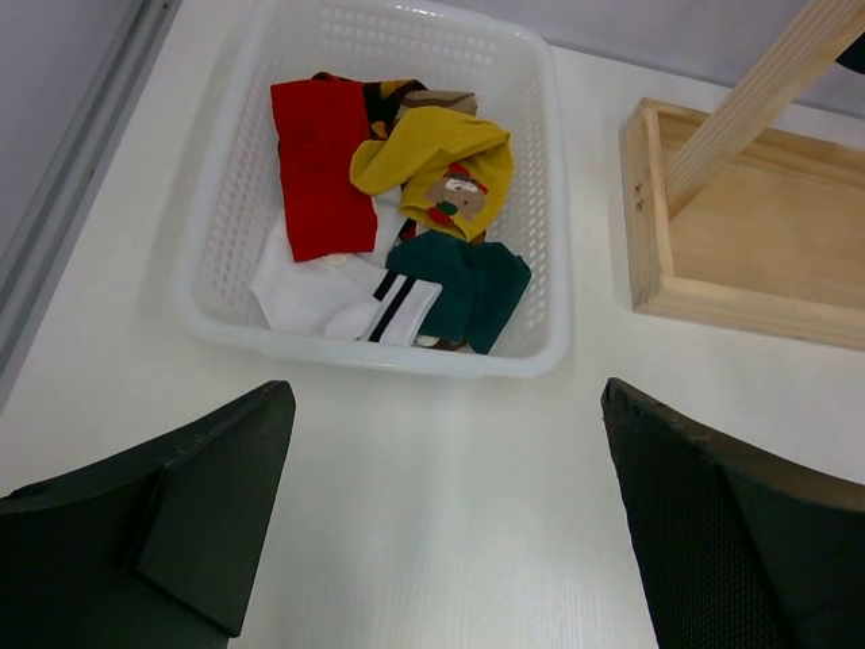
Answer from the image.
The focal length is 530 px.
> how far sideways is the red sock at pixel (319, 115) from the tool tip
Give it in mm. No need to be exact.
Left by 105 mm.
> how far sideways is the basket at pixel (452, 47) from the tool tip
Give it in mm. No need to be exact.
Right by 7 mm.
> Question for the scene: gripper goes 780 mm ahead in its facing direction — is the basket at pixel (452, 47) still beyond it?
No.
